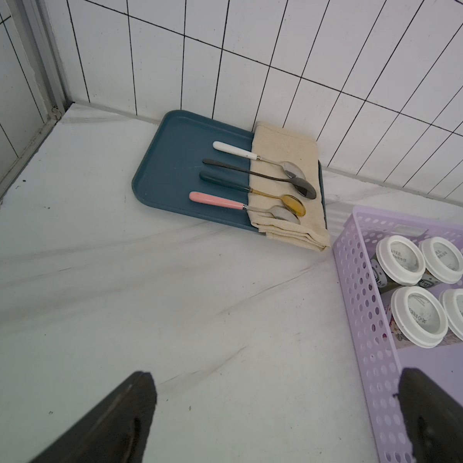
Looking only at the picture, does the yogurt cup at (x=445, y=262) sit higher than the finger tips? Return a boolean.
True
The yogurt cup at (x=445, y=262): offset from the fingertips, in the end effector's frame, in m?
0.273 m right; 0.131 m down; 0.273 m forward
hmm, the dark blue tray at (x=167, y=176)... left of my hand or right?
Left
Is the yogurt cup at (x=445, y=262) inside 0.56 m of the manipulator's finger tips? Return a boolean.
True
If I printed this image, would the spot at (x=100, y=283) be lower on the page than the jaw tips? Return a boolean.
False
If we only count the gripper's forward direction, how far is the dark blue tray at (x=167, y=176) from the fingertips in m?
0.342 m
